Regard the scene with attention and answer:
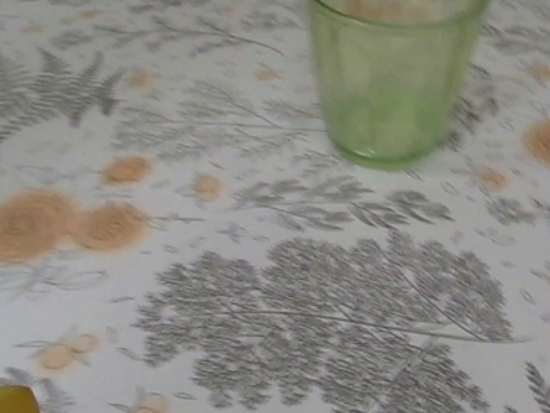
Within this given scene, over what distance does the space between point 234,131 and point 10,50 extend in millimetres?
180

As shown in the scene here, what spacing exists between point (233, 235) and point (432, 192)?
0.102 m

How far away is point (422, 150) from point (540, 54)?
144 millimetres

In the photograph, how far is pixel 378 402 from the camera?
0.215m

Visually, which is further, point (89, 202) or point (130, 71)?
point (130, 71)

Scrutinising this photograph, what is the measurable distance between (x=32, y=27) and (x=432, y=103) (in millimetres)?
298

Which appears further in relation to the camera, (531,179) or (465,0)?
(531,179)

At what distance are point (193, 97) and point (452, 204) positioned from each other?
0.166 m

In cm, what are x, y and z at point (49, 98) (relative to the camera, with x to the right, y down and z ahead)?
(-13.6, -6.5, 35.4)

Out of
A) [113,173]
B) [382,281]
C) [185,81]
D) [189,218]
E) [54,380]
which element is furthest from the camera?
[185,81]

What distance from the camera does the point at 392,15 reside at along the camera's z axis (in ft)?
0.936

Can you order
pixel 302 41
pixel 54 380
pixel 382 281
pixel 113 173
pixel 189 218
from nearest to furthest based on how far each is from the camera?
pixel 54 380
pixel 382 281
pixel 189 218
pixel 113 173
pixel 302 41

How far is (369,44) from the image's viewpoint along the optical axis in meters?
0.234

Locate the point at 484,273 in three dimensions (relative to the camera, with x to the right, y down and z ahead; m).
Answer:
(0.094, 0.030, 0.250)

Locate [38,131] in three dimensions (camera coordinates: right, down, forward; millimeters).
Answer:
(-134, -43, 334)

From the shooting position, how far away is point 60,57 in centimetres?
38.4

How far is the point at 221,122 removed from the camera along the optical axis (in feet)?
1.086

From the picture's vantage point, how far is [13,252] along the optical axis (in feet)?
0.901

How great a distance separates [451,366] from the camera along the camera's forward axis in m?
0.222

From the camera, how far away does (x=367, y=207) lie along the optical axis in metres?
0.281

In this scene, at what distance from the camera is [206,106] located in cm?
34.1

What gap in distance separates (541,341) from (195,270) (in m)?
0.151

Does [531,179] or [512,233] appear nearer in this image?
[512,233]
